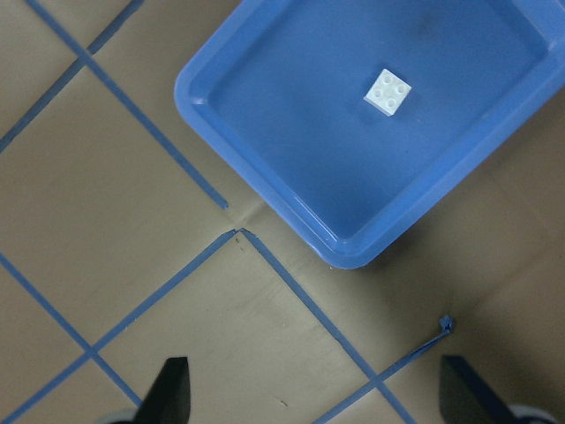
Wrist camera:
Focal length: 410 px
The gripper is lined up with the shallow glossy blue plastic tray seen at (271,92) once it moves 29 mm left and 152 mm up.
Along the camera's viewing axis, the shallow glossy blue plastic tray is 425 mm out.
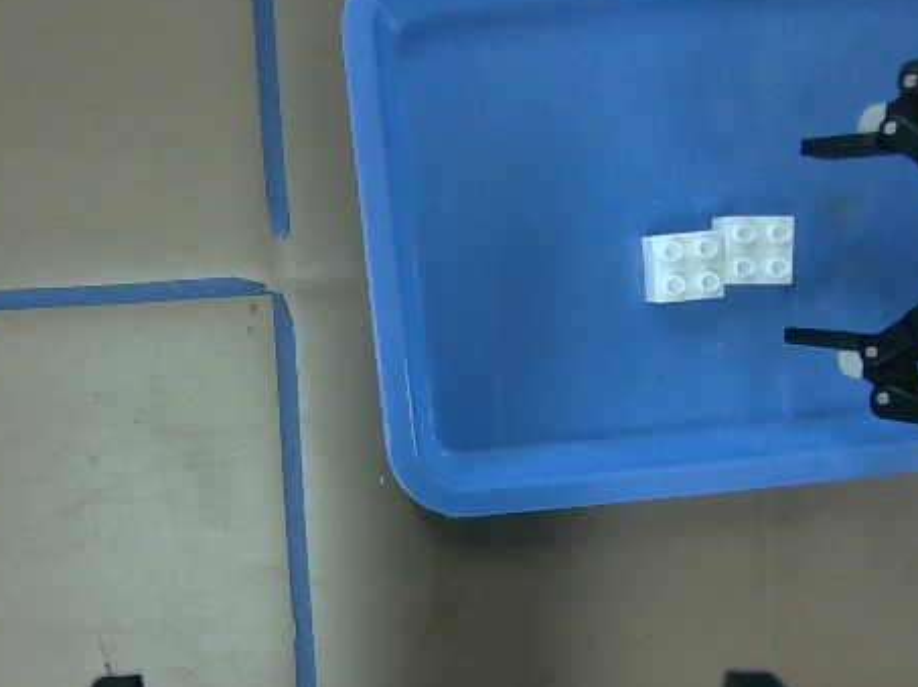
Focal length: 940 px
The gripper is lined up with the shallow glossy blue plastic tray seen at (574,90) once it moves 87 mm right and 147 mm up.
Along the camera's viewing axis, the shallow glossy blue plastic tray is 457 mm out.
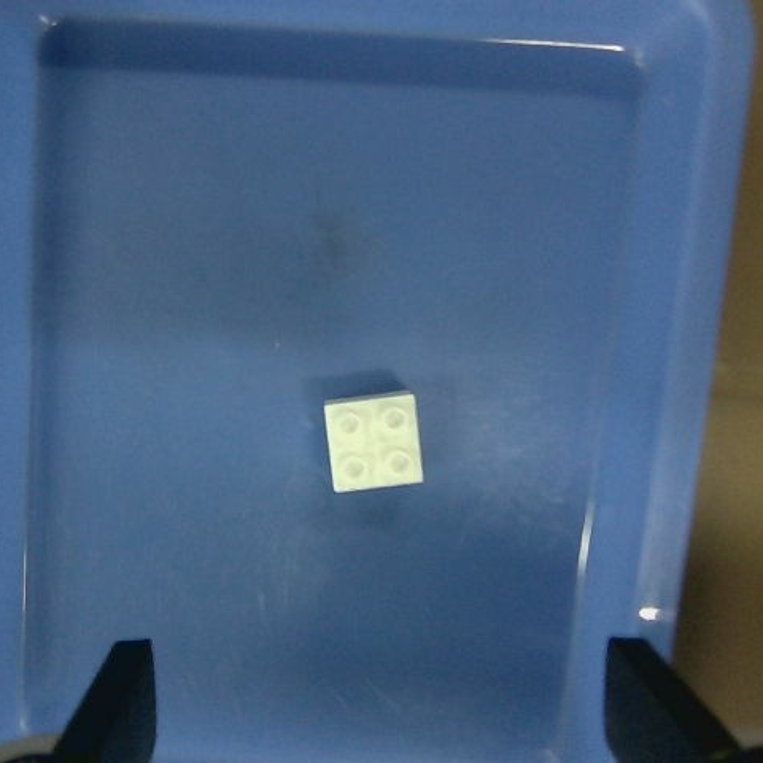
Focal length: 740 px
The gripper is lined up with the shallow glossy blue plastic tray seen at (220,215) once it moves 52 mm left and 106 mm up.
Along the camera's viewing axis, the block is 258 mm out.
